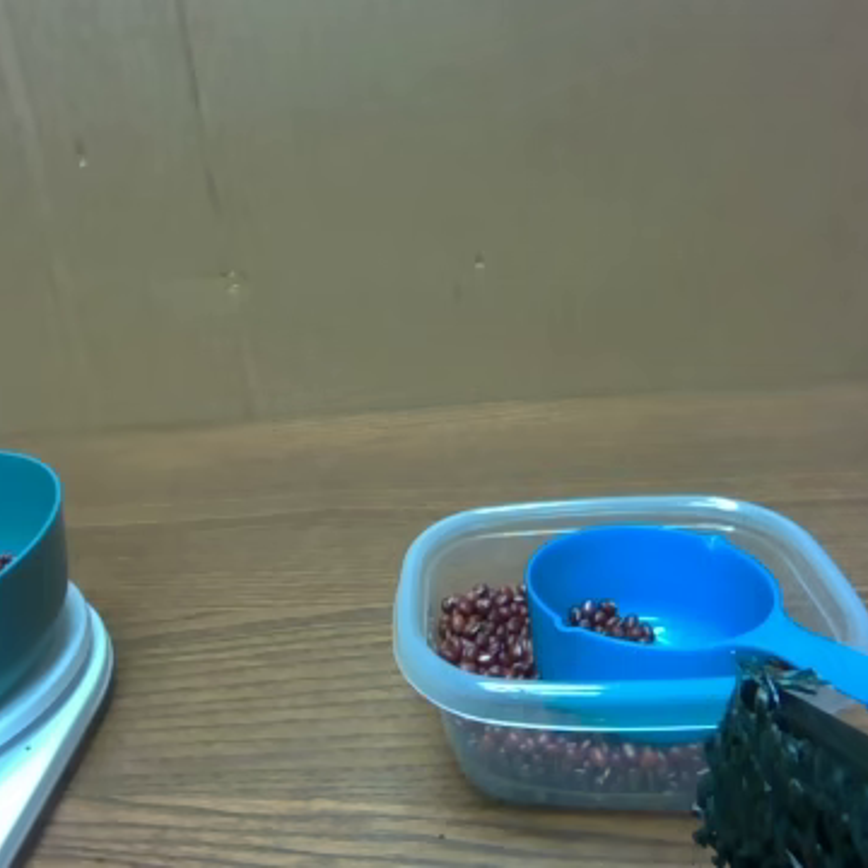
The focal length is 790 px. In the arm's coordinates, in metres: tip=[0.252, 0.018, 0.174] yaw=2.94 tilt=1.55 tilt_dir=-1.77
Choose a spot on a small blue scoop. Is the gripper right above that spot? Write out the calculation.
Small blue scoop: pixel (673, 575)
Going straight down, the gripper lands: below the image
Offset right in the image: about 0.119 m
Offset up in the image: about 0.194 m
Image right, in the arm's axes = (cos(yaw), sin(yaw)) = (cos(2.94), sin(2.94)) = (-0.980, 0.200)
Image up, in the arm's axes = (-sin(yaw), cos(yaw)) = (-0.200, -0.980)
Move = offset right * image right + offset up * image up = 0.119 * (-0.980, 0.200) + 0.194 * (-0.200, -0.980) = (-0.155, -0.166) m
Target = tip + move = (0.252, 0.018) + (-0.155, -0.166) = (0.097, -0.148) m
Distance to move = sqrt((-0.155)^2 + (-0.166)^2) = 0.227 m
Lined up (within 0.02 m)? 0.227 >= 0.02, so no
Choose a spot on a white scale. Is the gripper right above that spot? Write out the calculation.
White scale: pixel (25, 739)
Going straight down, the gripper lands: below the image
Offset right in the image: about -0.155 m
Offset up in the image: about 0.164 m
Image right, in the arm's axes = (cos(yaw), sin(yaw)) = (cos(2.94), sin(2.94)) = (-0.980, 0.200)
Image up, in the arm's axes = (-sin(yaw), cos(yaw)) = (-0.200, -0.980)
Move = offset right * image right + offset up * image up = -0.155 * (-0.980, 0.200) + 0.164 * (-0.200, -0.980) = (0.119, -0.192) m
Target = tip + move = (0.252, 0.018) + (0.119, -0.192) = (0.371, -0.174) m
Distance to move = sqrt(0.119^2 + (-0.192)^2) = 0.226 m
Lined up (within 0.02 m)? 0.226 >= 0.02, so no
